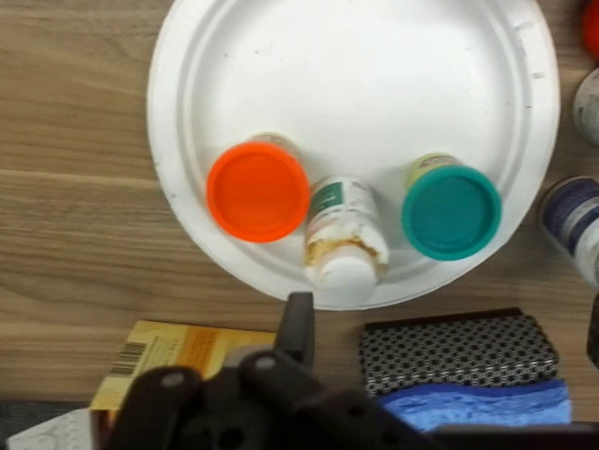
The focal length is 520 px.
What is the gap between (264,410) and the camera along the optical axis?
0.351 ft

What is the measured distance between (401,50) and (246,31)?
3.26 inches

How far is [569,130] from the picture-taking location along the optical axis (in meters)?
0.29

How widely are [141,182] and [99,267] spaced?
66 millimetres

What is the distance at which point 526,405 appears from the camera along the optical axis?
27.4 centimetres

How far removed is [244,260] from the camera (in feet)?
1.02

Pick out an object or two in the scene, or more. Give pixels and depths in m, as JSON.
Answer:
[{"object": "plate", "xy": [361, 66], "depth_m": 0.283}, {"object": "small bottle", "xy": [346, 226], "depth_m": 0.240}]

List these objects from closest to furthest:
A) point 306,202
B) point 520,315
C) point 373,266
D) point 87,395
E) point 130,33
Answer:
point 373,266 → point 306,202 → point 130,33 → point 520,315 → point 87,395

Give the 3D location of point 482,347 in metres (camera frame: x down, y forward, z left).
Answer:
(0.074, 0.302, -0.110)

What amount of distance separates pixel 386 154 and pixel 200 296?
0.497 ft

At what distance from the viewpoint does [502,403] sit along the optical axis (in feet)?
0.91

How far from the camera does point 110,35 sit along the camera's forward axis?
0.940 ft

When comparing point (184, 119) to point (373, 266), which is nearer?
point (373, 266)

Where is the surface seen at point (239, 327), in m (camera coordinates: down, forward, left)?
(0.069, 0.356, 0.040)

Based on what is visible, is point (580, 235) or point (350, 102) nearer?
point (580, 235)

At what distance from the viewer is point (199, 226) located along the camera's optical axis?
30.5 centimetres

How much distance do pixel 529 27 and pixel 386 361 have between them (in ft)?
0.65

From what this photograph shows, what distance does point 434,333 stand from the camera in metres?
0.32
